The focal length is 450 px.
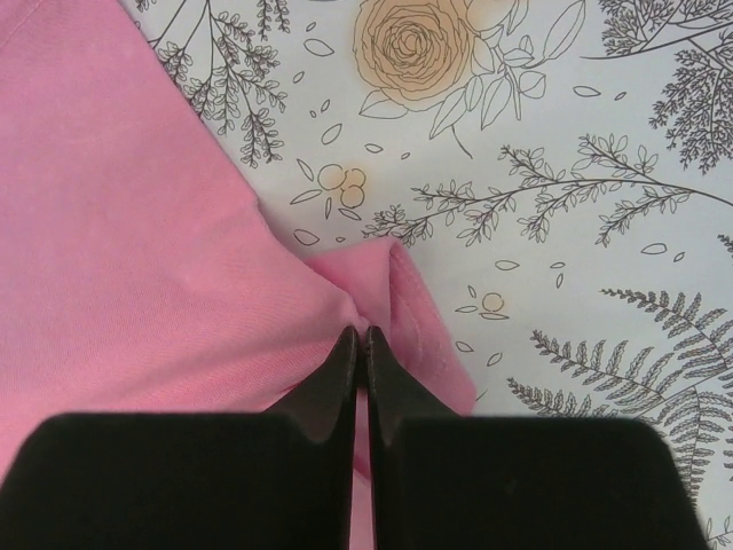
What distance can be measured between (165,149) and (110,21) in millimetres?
44

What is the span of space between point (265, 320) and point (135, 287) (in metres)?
0.049

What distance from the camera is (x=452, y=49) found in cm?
14.6

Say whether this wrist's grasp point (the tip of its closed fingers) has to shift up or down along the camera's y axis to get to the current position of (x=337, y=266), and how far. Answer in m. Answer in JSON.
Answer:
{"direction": "up", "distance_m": 0.024}

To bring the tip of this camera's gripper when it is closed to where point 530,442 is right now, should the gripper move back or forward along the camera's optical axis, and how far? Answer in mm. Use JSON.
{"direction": "back", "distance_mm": 116}

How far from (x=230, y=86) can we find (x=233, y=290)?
2.70 inches

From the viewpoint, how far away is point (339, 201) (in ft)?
0.512

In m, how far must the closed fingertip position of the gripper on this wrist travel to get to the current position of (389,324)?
0.013

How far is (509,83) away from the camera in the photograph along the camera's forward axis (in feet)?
0.483

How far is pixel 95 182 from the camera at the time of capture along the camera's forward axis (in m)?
0.156

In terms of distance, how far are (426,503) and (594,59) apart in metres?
0.160

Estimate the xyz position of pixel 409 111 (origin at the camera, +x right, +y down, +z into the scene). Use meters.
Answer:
(0.014, -0.056, 0.150)

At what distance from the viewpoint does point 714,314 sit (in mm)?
159

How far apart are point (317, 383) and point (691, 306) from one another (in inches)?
5.58

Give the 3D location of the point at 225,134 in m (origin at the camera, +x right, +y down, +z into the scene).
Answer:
(-0.048, -0.050, 0.153)

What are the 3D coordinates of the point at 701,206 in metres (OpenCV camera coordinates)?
(0.115, -0.025, 0.153)

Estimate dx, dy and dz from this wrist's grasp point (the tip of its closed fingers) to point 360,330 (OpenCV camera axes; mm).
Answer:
(-1, -2, 3)

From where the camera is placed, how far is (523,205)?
15.4 cm

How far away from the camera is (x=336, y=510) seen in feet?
0.205

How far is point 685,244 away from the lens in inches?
6.10

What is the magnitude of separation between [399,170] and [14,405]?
0.169 meters

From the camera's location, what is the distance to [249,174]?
6.11 inches

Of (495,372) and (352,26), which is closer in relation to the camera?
(352,26)
